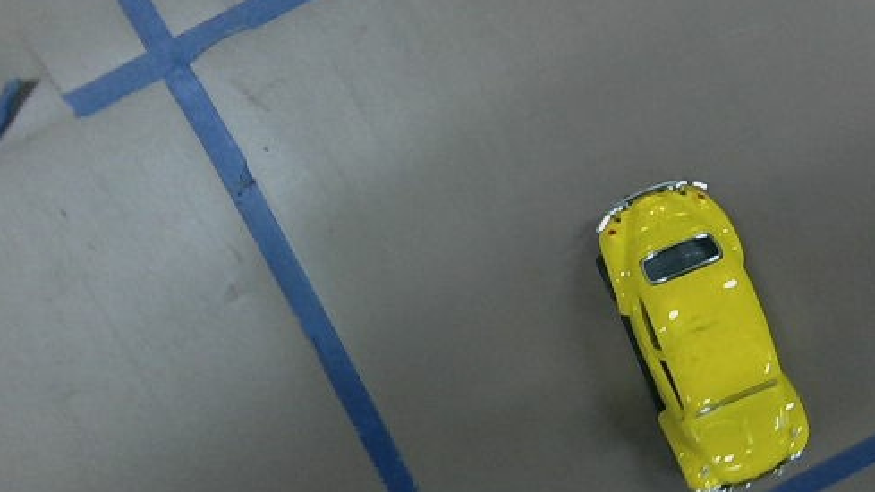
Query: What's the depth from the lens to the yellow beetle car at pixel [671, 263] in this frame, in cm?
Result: Looks like 26.5 cm.
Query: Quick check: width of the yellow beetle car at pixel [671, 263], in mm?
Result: It's about 43 mm across.
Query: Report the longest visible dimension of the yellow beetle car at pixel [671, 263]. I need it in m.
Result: My estimate is 0.103 m.
